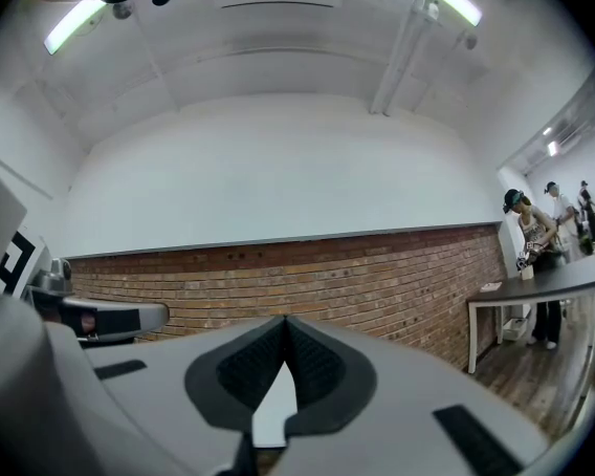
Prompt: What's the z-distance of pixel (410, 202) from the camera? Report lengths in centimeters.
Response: Around 105.9 centimeters.

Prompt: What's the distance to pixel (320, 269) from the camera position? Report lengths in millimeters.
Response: Looks like 988 millimeters.

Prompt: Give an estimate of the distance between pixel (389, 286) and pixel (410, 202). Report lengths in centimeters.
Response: About 64.0 centimeters, straight-line.

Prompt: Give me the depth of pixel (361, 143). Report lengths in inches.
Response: About 48.0 inches from the camera.

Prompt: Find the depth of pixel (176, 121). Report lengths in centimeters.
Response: 117.9 centimeters, roughly.

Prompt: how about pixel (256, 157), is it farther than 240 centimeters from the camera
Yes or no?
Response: no

